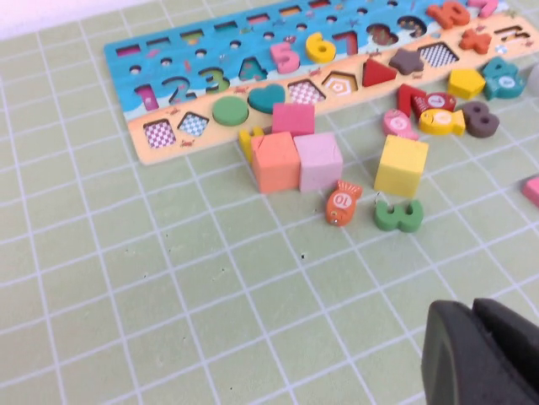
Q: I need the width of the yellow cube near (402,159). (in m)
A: Probably around 0.034 m.
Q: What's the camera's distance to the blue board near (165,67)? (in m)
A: The depth is 0.530 m.
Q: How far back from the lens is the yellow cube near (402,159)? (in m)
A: About 0.419 m from the camera.
